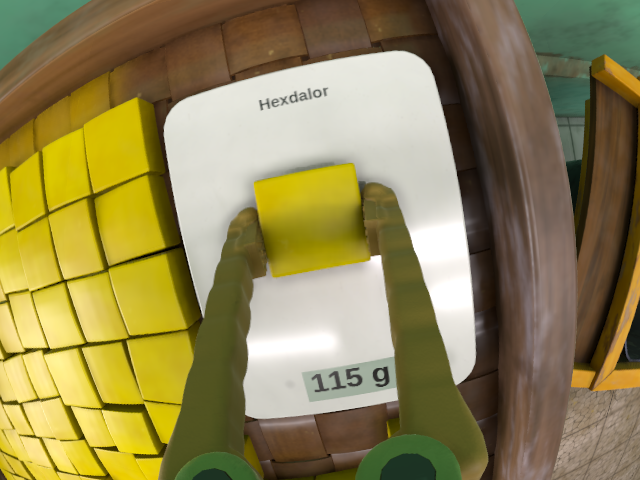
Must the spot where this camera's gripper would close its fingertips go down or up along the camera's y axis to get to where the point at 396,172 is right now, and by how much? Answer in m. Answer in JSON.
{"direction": "up", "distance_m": 0.026}

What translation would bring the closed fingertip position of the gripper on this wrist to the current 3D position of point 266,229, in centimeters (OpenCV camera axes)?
(-2.2, 0.7, -1.7)

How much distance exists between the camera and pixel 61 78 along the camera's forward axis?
0.561ft

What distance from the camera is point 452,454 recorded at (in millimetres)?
44

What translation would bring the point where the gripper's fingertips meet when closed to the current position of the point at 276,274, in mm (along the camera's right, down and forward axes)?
(-18, 29, -14)

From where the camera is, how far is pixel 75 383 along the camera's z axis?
20.0 centimetres

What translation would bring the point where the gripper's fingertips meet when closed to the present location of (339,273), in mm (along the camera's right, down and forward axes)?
(15, 31, 13)

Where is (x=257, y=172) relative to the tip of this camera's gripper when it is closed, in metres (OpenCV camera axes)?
(-0.032, -0.027, 0.007)

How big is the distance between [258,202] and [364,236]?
0.178 ft

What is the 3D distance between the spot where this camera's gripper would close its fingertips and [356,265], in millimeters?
38

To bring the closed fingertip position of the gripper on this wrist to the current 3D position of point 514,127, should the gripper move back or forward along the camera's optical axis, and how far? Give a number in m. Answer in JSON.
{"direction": "back", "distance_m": 0.033}

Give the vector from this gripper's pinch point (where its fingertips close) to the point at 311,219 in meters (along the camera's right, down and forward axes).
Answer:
(-0.001, 0.002, -0.017)

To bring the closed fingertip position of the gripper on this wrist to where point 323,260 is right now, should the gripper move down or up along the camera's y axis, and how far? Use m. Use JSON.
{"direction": "down", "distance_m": 0.022}

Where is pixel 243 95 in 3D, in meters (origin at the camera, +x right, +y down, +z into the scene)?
(-0.045, -0.085, 0.175)

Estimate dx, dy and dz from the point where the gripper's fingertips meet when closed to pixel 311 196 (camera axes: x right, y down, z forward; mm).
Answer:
(-1, -9, -18)

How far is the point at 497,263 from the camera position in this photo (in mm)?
193

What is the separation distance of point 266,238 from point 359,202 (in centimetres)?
4.8

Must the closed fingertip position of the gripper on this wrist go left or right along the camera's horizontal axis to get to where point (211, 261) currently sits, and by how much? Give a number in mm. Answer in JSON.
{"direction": "left", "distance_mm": 62}

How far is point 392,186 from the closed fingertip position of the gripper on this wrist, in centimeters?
4.8

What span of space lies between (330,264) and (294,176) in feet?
0.152
